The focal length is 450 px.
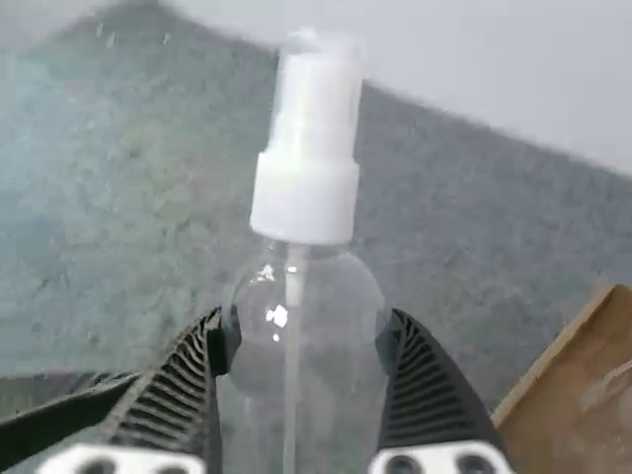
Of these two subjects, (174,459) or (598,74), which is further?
(598,74)

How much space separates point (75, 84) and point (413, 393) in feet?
1.623

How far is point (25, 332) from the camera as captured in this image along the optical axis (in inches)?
11.97

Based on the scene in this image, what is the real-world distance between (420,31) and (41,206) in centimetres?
35.7

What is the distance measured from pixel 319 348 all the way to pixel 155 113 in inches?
14.91

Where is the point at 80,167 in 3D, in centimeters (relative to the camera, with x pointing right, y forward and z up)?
(-20.0, 39.0, 5.7)

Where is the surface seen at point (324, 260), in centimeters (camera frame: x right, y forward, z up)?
(0.3, 11.1, -0.7)

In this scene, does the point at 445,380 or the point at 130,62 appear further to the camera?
the point at 130,62

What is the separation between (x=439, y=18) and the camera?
15.40 inches

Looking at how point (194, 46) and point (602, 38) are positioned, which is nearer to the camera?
point (602, 38)

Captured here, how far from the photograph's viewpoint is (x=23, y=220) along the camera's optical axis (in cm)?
35.7

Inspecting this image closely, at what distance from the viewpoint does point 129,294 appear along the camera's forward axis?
321 mm

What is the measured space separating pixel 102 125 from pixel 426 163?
0.981 feet

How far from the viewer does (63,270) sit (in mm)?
331

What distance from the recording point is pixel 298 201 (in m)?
0.107

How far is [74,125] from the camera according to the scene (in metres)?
0.423

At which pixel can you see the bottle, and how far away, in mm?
[295,295], 110 mm

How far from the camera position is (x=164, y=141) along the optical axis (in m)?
0.407
